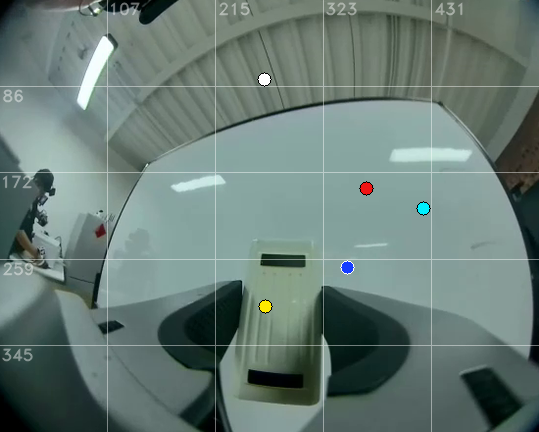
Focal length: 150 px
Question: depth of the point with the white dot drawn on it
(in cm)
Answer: 106

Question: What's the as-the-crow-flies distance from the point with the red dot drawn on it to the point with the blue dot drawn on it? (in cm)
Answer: 11

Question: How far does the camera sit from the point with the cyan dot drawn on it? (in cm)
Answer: 13

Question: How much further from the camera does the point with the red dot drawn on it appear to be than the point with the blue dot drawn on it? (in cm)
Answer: 3

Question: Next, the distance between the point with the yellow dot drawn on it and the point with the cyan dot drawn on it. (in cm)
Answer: 22

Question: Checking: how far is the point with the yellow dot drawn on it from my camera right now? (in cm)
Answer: 9

